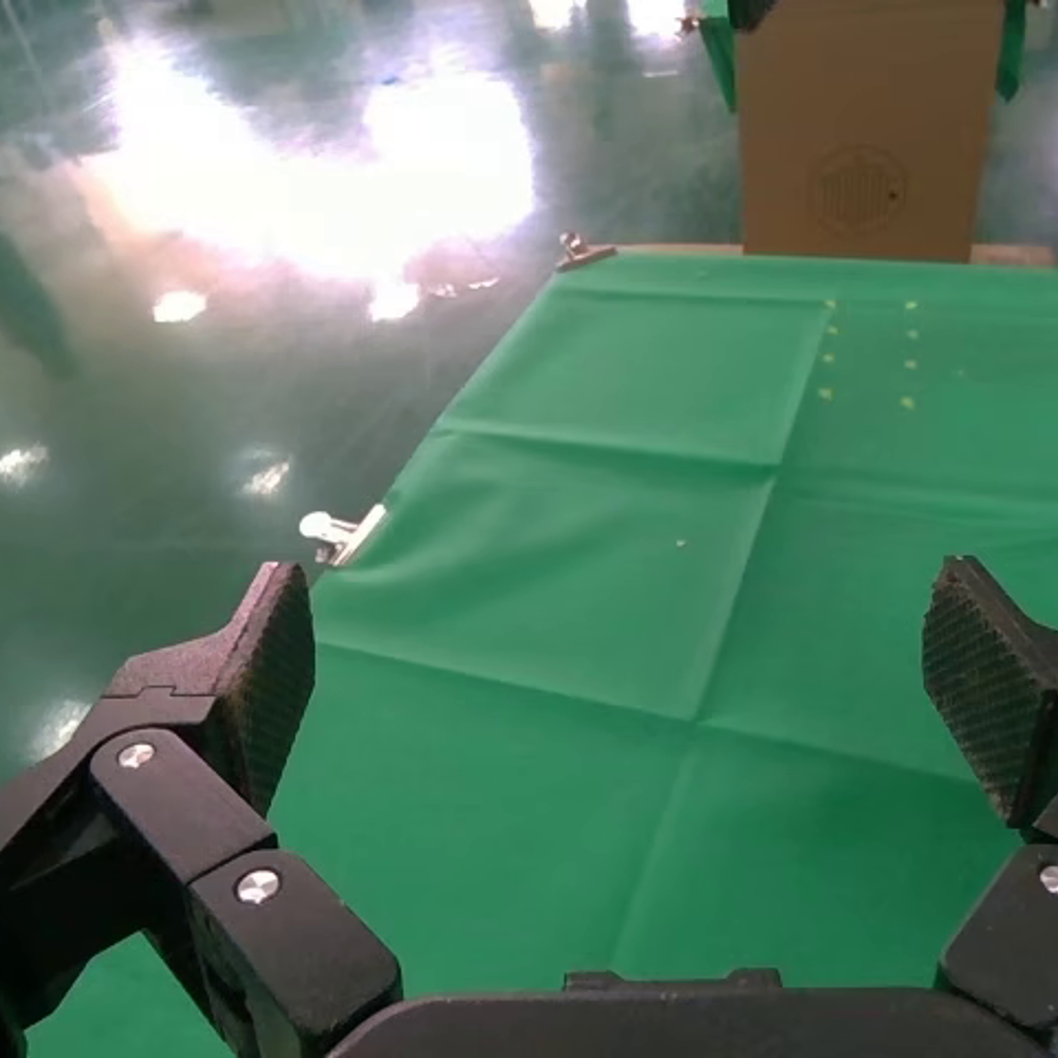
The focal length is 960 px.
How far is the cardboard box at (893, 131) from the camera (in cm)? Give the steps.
Actual size ≈ 37.8 cm
Edge pixels: (739, 131), (988, 131)
Size in pixels = 988 - 739 = 249 px
Distance from the camera = focal length × actual size / size in pixels = 960 × 37.8 / 249 = 145.7 cm
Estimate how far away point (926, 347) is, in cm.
87.8
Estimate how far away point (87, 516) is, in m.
1.914
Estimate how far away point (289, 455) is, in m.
2.008
